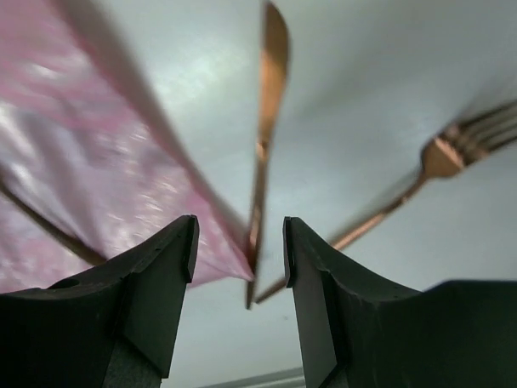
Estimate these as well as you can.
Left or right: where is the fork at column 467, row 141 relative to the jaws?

right

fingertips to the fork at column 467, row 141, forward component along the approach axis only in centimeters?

5

